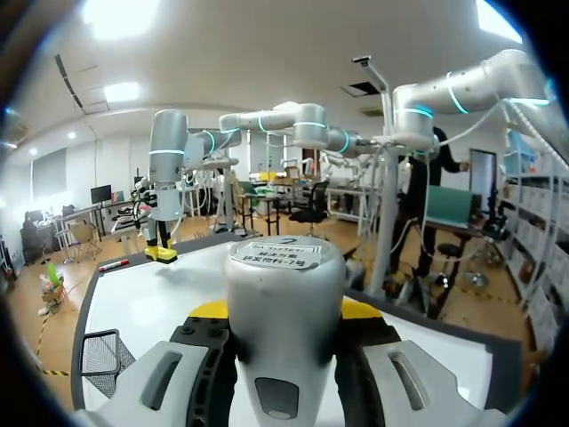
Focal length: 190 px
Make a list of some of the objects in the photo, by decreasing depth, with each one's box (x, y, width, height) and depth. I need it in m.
laptop: [238, 181, 20, 15], 2.659 m
black office chair: [289, 180, 40, 57], 2.547 m
round stool: [431, 243, 30, 45], 1.386 m

